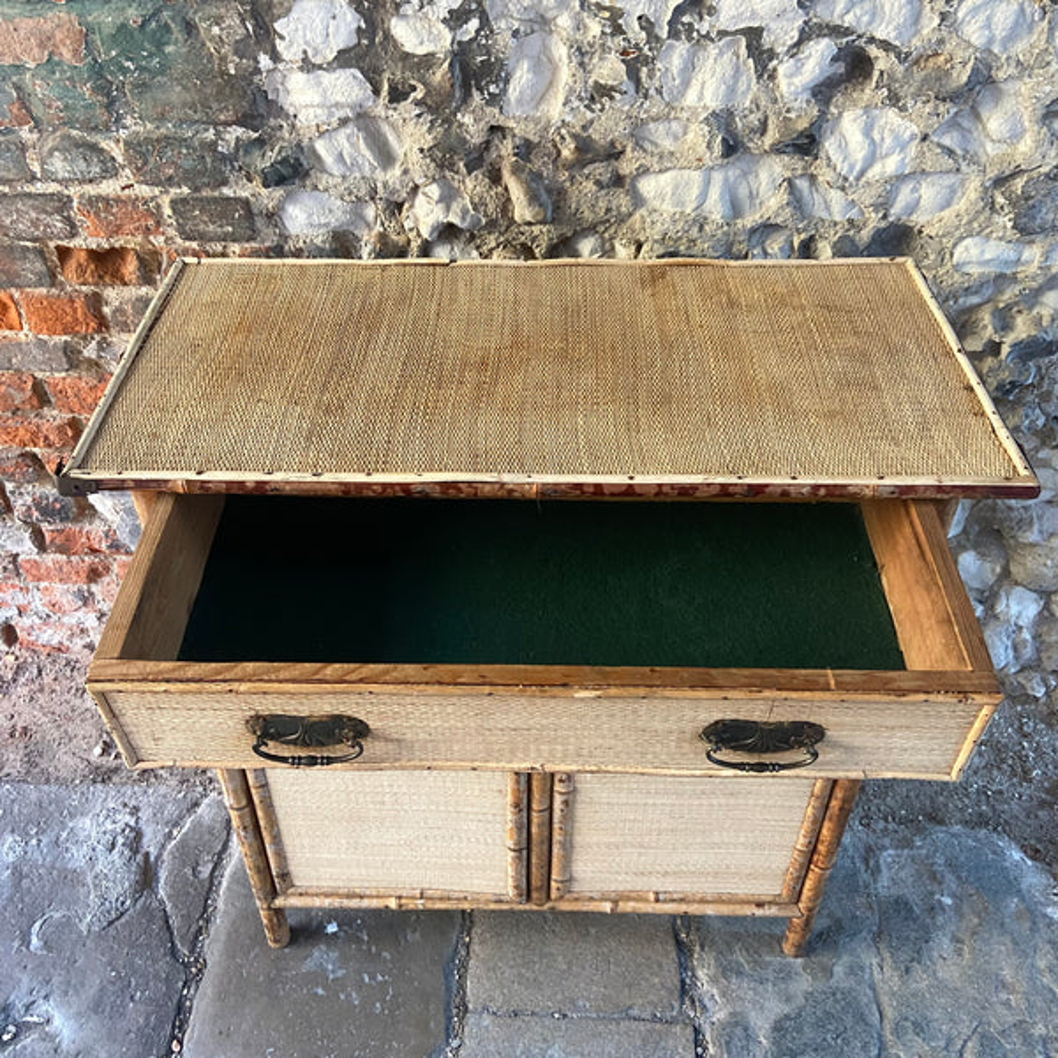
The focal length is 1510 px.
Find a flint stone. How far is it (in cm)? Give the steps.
Location: (711, 189)
Edges: (632, 196), (782, 182)
Span in the image = sqrt((782 - 632)^2 + (196 - 182)^2) = 151 px
True span ≈ 15.5 cm
Depth = focal length * true span / span in the image = 1510 * 15.5 / 151 = 155.0 cm
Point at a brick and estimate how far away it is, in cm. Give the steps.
Location: (175, 161)
Edges: (126, 152), (230, 170)
Span in the image = sqrt((230 - 126)^2 + (170 - 152)^2) = 106 px
True span ≈ 10.8 cm
Depth = focal length * true span / span in the image = 1510 * 10.8 / 106 = 153.8 cm
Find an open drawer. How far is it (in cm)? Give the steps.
Location: (547, 635)
Edges: (110, 628), (984, 649)
Span in the image = sqrt((984 - 110)^2 + (649 - 628)^2) = 874 px
True span ≈ 81.1 cm
Depth = focal length * true span / span in the image = 1510 * 81.1 / 874 = 140.1 cm
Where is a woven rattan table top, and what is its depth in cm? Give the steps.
Location: (551, 387)
Edges: (113, 379), (981, 387)
Span in the image = sqrt((981 - 113)^2 + (387 - 379)^2) = 868 px
True span ≈ 78.9 cm
Depth = focal length * true span / span in the image = 1510 * 78.9 / 868 = 137.3 cm
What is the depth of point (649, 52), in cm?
146.5
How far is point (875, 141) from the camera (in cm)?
151.9
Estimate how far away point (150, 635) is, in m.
1.329
